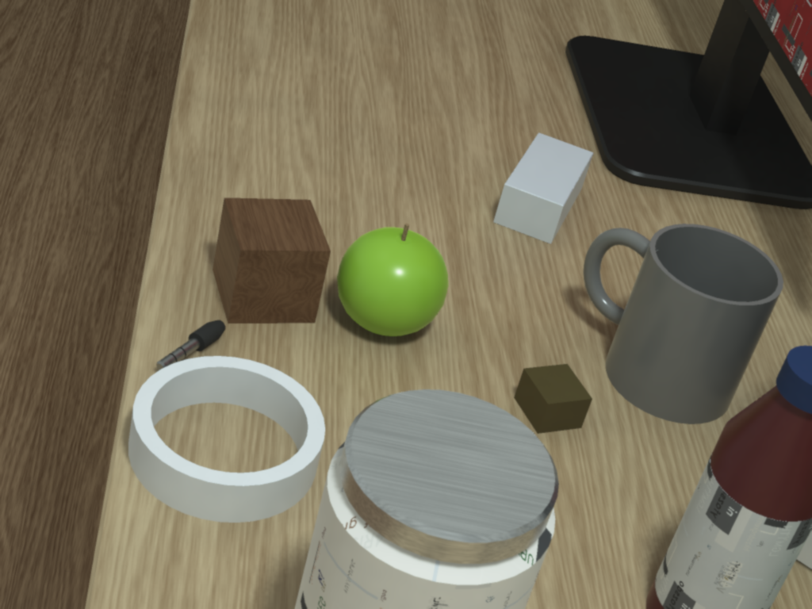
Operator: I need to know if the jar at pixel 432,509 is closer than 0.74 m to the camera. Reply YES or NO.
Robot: YES
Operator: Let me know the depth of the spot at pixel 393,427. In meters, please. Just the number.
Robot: 0.539
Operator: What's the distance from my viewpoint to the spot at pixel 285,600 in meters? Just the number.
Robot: 0.632
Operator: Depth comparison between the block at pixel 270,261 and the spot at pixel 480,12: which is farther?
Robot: spot at pixel 480,12
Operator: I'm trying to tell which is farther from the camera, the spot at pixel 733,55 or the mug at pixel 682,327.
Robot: spot at pixel 733,55
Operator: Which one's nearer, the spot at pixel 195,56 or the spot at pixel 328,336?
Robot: spot at pixel 328,336
